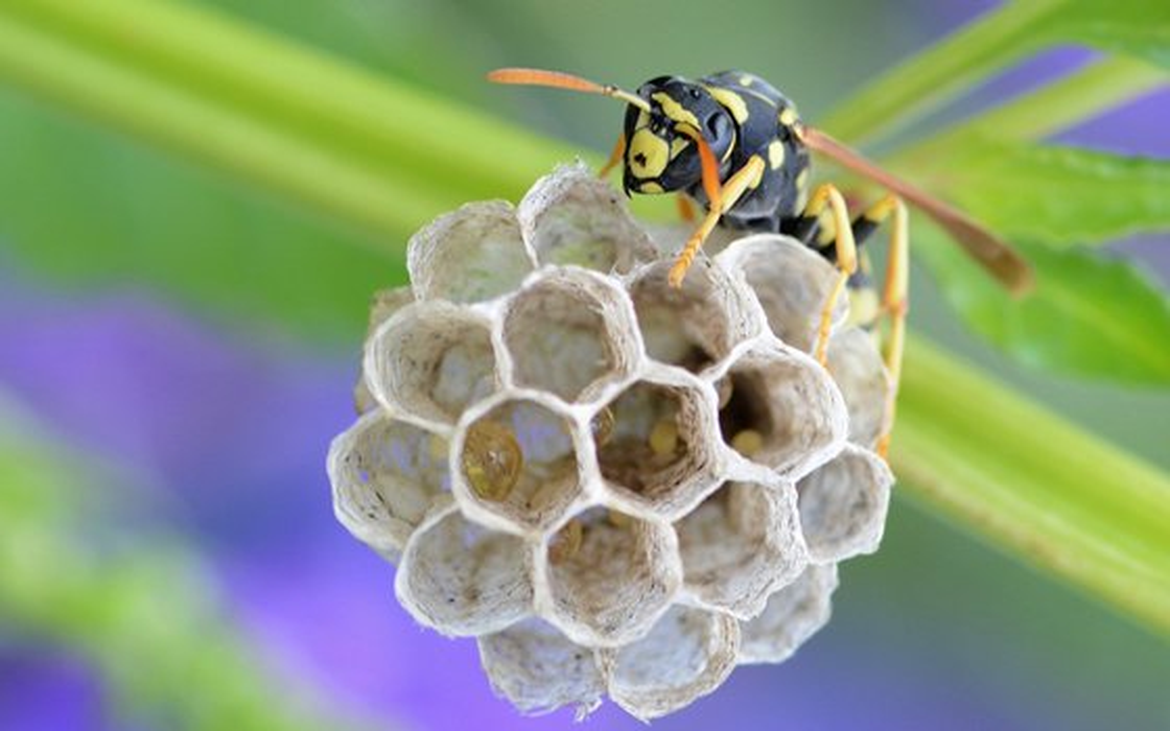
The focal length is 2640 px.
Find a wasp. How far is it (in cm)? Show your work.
Location: (774, 186)
Endpoints: (498, 69), (1020, 291)
Size in pixels = √((1020 - 498)² + (291 - 69)²) = 567 px
Real size ≈ 2.3 cm
Depth = focal length · real size / size in pixels = 2640 · 2.3 / 567 = 10.7 cm
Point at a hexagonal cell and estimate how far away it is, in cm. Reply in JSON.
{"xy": [385, 479], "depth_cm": 10.5}
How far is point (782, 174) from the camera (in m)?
0.109
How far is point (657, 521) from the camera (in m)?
0.101
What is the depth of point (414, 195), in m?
0.127
